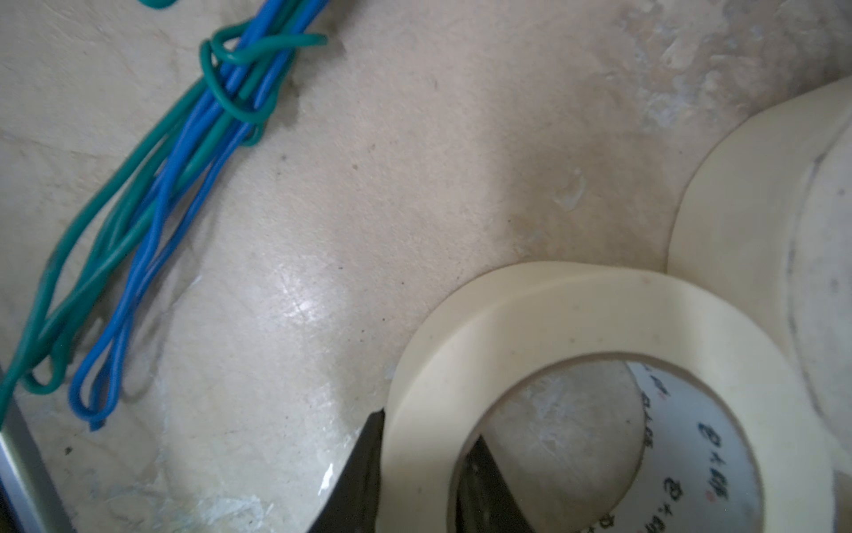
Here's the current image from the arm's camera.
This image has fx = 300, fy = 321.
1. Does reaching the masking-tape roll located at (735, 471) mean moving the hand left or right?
Right.
